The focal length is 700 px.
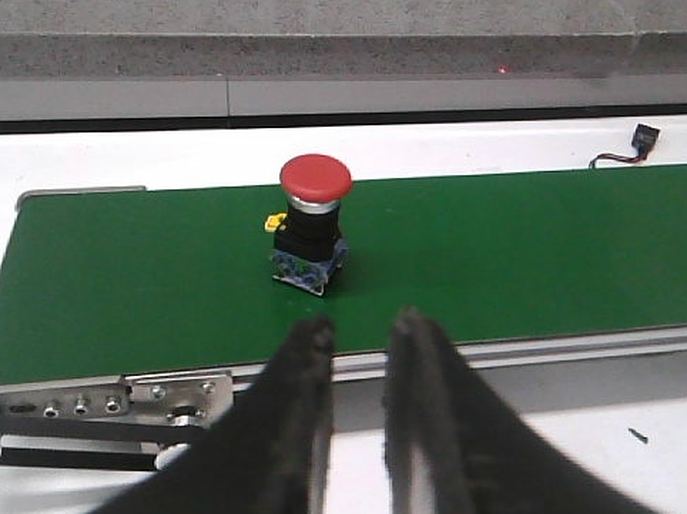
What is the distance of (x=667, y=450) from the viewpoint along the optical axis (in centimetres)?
42.9

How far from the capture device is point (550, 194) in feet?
1.598

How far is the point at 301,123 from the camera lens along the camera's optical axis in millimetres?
667

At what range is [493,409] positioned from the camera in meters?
0.084

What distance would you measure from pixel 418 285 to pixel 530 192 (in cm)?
12.8

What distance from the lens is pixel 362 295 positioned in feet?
1.343

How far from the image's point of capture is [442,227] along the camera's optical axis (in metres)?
0.455

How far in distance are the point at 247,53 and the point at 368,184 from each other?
19.5 cm

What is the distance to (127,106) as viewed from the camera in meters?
0.629

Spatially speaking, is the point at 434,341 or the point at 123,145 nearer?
the point at 434,341

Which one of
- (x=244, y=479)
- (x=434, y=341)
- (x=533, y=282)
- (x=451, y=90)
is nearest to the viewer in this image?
(x=244, y=479)

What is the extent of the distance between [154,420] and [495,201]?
25.7 centimetres

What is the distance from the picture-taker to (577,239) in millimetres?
454

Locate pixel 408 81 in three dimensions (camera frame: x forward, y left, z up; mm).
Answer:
(648, -61, 164)

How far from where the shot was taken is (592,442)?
16.96 inches

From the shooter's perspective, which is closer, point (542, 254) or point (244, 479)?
point (244, 479)

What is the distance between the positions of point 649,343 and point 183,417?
261 millimetres

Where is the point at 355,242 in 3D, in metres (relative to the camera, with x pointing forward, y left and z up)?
(0.442, -0.008, 0.009)

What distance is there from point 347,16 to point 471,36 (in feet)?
0.370

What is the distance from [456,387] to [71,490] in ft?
1.181

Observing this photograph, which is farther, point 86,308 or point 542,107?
point 542,107

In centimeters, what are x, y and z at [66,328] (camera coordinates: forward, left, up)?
(38.1, 14.6, -3.7)

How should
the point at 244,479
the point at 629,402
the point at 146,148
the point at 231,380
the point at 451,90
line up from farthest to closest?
the point at 451,90
the point at 146,148
the point at 629,402
the point at 231,380
the point at 244,479
